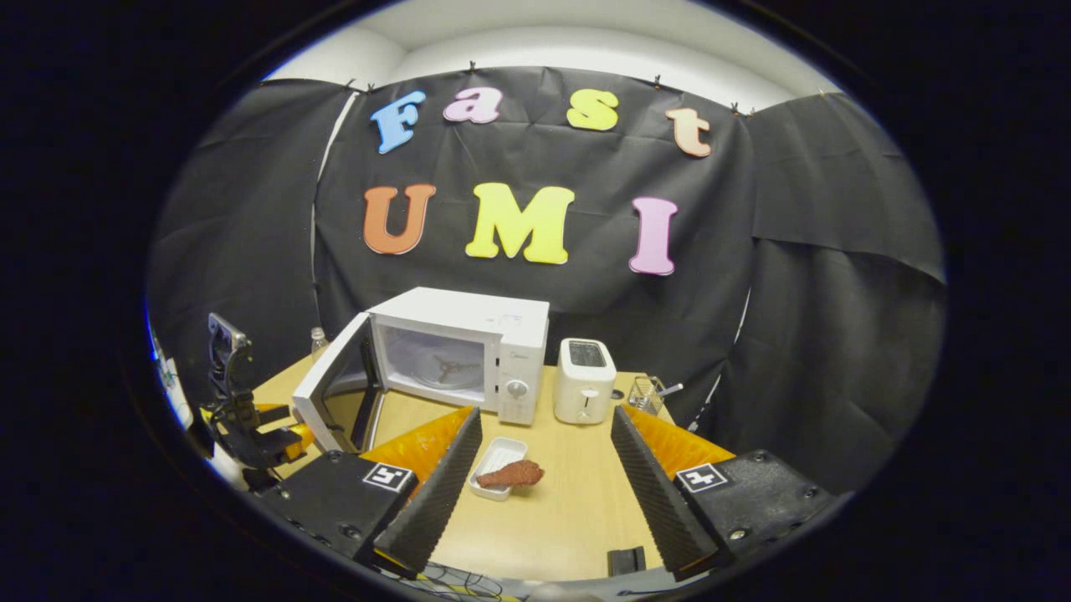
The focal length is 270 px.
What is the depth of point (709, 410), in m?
0.977
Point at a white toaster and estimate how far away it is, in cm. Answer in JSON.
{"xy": [583, 380], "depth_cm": 55.4}
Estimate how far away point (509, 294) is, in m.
0.952
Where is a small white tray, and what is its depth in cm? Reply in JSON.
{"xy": [494, 460], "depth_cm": 43.4}
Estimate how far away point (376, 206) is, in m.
0.804
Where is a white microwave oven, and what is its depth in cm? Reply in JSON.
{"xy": [502, 321], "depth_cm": 57.3}
